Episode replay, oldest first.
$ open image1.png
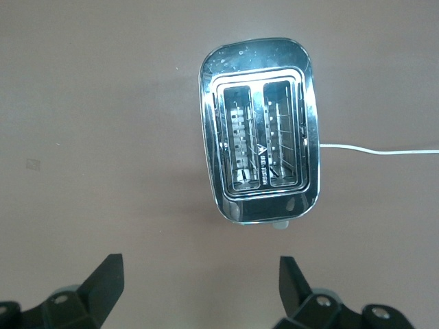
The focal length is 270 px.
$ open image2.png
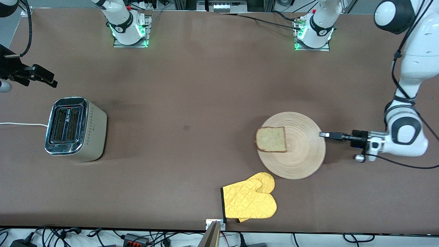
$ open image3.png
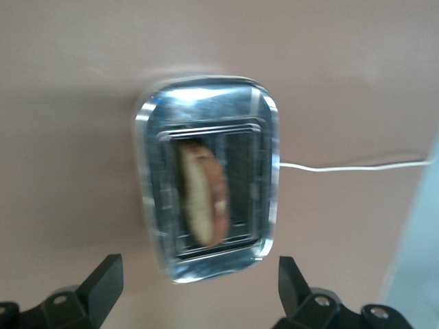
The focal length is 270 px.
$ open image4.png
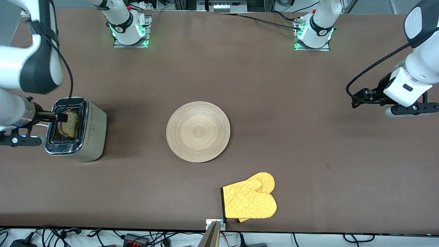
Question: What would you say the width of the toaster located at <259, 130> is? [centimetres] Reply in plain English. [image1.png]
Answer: Roughly 15.4 cm.

